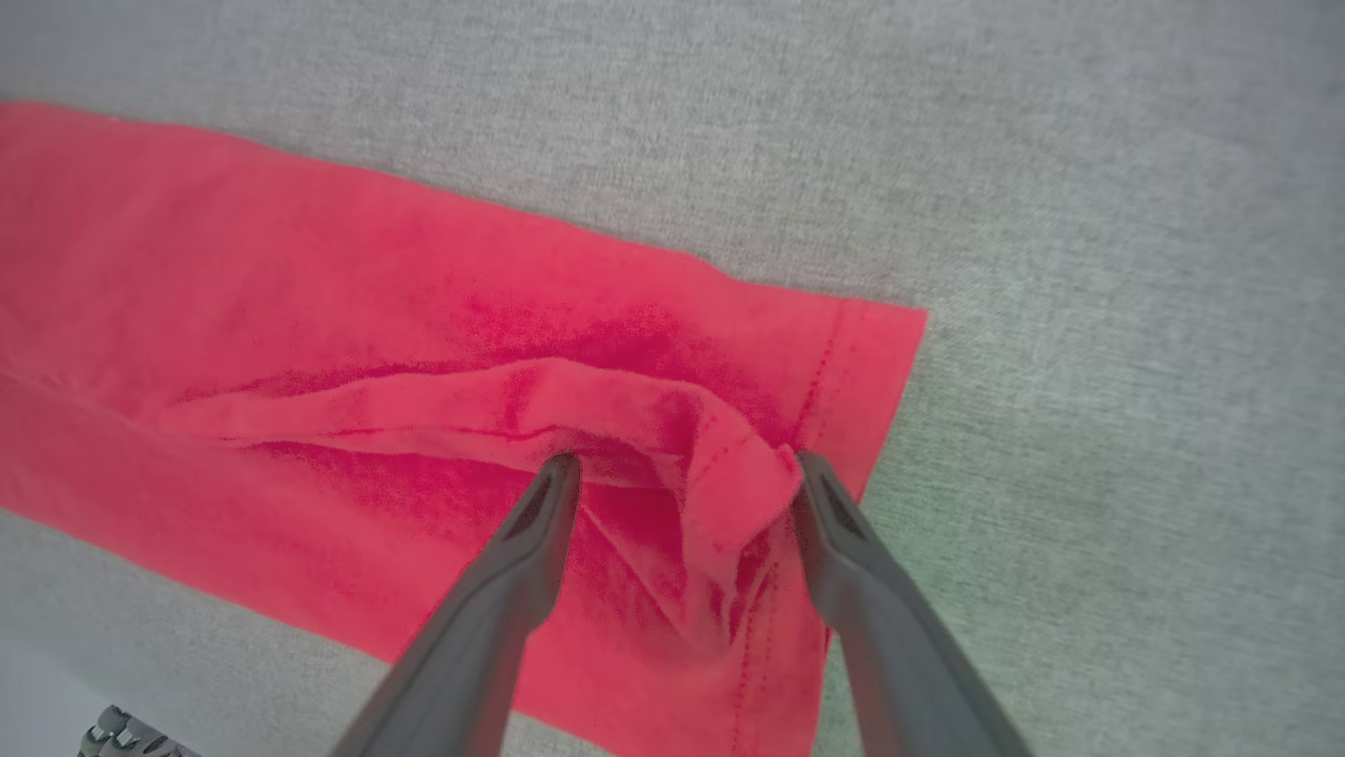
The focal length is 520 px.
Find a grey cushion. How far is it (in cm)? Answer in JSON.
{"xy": [1038, 166], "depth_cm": 11.9}
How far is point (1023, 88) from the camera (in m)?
0.120
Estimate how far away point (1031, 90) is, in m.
0.120
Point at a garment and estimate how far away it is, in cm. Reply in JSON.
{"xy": [315, 343], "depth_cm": 13.9}
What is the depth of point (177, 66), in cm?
16.2
